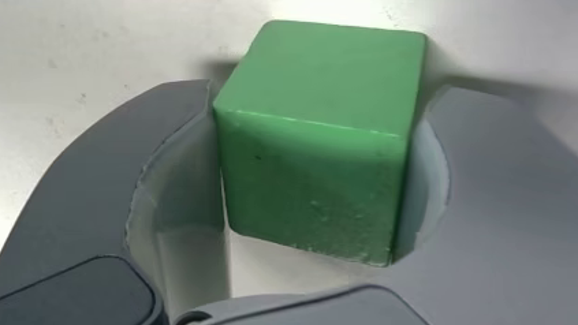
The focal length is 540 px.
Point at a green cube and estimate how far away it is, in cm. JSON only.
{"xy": [316, 107], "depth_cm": 10.4}
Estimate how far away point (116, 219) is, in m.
0.082
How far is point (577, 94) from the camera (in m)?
0.120
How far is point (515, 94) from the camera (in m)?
0.125
